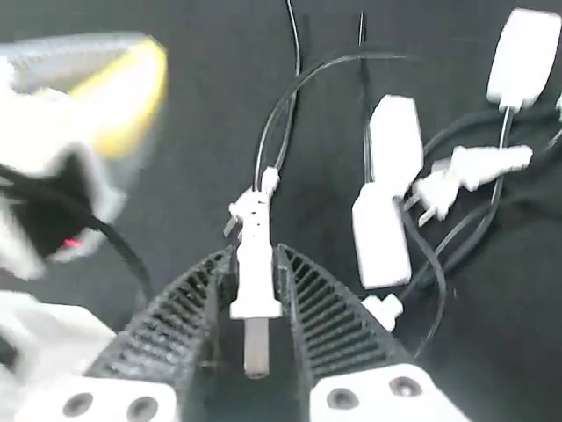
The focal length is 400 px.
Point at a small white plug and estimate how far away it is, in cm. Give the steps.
Position in the image: (387, 309)
Opposite edges: (373, 295), (396, 318)
Size in the image = √((396 - 373)² + (318 - 295)²) = 33 px
Actual size ≈ 1.7 cm
Distance from the camera = focal length × actual size / size in the image = 400 × 1.7 / 33 = 20.6 cm
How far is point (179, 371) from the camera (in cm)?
8.2
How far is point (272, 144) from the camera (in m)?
0.272
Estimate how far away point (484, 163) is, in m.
0.225
